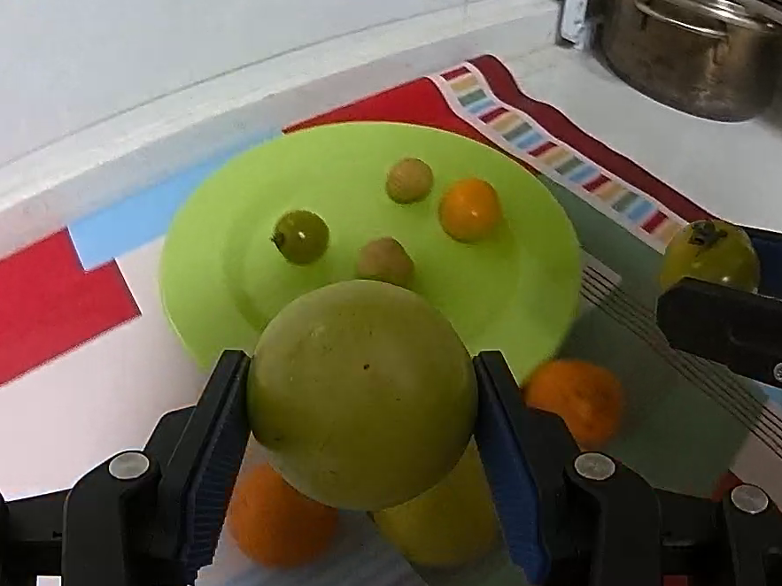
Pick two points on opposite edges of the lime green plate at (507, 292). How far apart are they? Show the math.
Real span ≈ 22.2 cm
Edge pixels: (167, 240), (579, 255)
Span in the image = sqrt((579 - 167)^2 + (255 - 240)^2) = 412 px
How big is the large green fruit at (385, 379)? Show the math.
Real span ≈ 4.3 cm
Edge pixels: (266, 452), (456, 336)
Span in the image = sqrt((456 - 266)^2 + (452 - 336)^2) = 223 px
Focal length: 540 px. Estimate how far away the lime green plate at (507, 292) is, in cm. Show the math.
Distance = focal length * real span / span in the image = 540 * 22.2 / 412 = 29.1 cm
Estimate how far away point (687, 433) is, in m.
0.207
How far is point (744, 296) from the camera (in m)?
0.101
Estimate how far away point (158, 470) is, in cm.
7.4
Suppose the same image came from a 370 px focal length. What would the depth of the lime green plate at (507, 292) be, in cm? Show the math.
Distance = focal length * real span / span in the image = 370 * 22.2 / 412 = 19.9 cm
